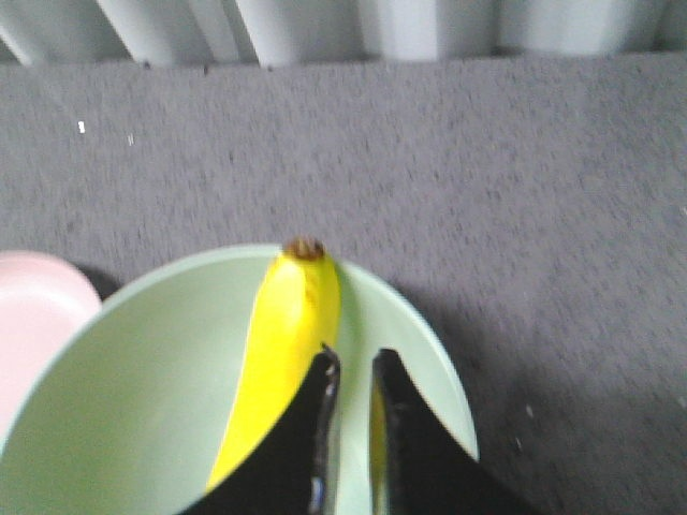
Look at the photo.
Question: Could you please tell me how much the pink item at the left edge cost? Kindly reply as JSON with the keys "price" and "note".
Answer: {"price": null, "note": "The price cannot be told from the photo."}

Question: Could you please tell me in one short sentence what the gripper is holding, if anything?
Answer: The gripper does not appear to be holding anything.

Question: Estimate the real-world distance between the banana at (284, 343) and the spot at (364, 343). [m] Digits only.
Answer: 0.048

Question: Where along the depth axis is the bowl at (119, 408), counting from the camera? [m] Digits only.
Answer: 0.266

Question: Given the spot at (41, 82) and the spot at (529, 334), return the one closer to the camera.
Answer: spot at (529, 334)

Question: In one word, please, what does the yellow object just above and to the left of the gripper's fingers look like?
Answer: Banana

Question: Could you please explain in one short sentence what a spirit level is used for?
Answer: A spirit level is used to check whether a surface is perfectly horizontal or vertical.

Question: I want to know how far the banana at (284, 343) is from the camera. [m] Digits only.
Answer: 0.226

